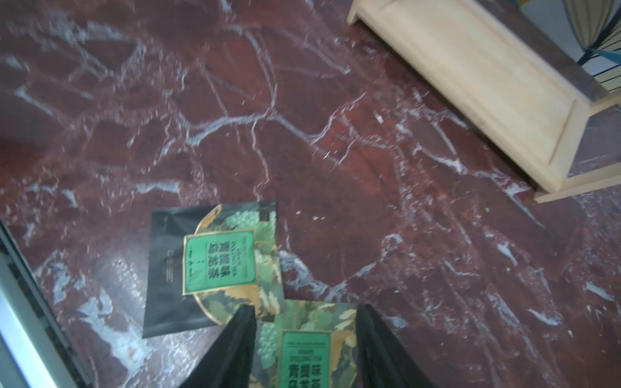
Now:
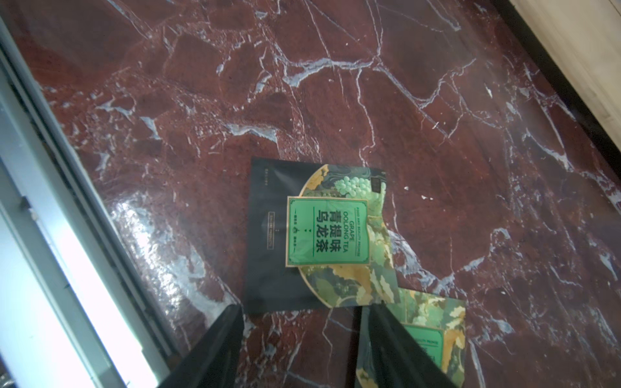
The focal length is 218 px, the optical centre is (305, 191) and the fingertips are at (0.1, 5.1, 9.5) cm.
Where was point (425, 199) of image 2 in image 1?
[317, 219]
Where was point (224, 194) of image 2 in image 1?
[131, 241]
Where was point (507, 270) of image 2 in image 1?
[400, 270]
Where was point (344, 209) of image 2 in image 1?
[232, 240]
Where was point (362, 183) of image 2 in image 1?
[251, 215]
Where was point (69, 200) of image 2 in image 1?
[3, 266]
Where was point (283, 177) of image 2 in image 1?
[181, 220]
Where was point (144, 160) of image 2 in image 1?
[63, 225]
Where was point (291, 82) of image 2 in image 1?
[192, 142]
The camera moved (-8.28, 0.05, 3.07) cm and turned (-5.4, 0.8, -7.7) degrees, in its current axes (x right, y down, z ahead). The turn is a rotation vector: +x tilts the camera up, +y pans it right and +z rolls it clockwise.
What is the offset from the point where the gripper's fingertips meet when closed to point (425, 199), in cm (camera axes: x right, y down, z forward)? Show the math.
Same point in image 1: (317, 219)
Lens distortion: small
Corrected for the turn = (317, 219) rotated by (5.4, -0.8, 7.7) degrees = (311, 199)
Parallax in x = 311 − 425 = -114 px
Pixels from centre = 311 − 305 = 6 px
Depth = (focal length × move right − pixels from centre × move ahead) ÷ parallax = (218 × (-8.28) − 6 × 3.07) ÷ (-114) = (-1805.04 − 18.42) ÷ (-114) = -1823.46 ÷ (-114) = 16.0 cm
Right of the camera = (x − centre x) × depth ÷ focal length = (425 − 305) × 16.0 ÷ 218 = 8.8 cm
Down from the camera = (y − centre y) × depth ÷ focal length = (199 − 191) × 16.0 ÷ 218 = 0.6 cm
From the fingertips = (right, down, depth) − fingertips = (8.8, 0.6, 16.0) − (0.1, 5.1, 9.5) = (8.7, -4.5, 6.5) cm
Between the fingers? no
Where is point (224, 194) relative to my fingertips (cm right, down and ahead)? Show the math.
Same point in image 1: (131, 241)
Lens distortion: small
Corrected for the turn = (131, 241) rotated by (5.4, -0.8, 7.7) degrees = (124, 197)
Parallax in x = 124 − 224 = -100 px
Pixels from centre = 124 − 305 = -181 px
Depth = (focal length × move right − pixels from centre × move ahead) ÷ parallax = (218 × (-8.28) − (-181) × 3.07) ÷ (-100) = (-1805.04 − (-555.67)) ÷ (-100) = -1249.37 ÷ (-100) = 12.5 cm
Right of the camera = (x − centre x) × depth ÷ focal length = (224 − 305) × 12.5 ÷ 218 = -4.6 cm
Down from the camera = (y − centre y) × depth ÷ focal length = (194 − 191) × 12.5 ÷ 218 = 0.2 cm
From the fingertips = (right, down, depth) − fingertips = (-4.6, 0.2, 12.5) − (0.1, 5.1, 9.5) = (-4.7, -4.9, 3.0) cm
Between the fingers? no
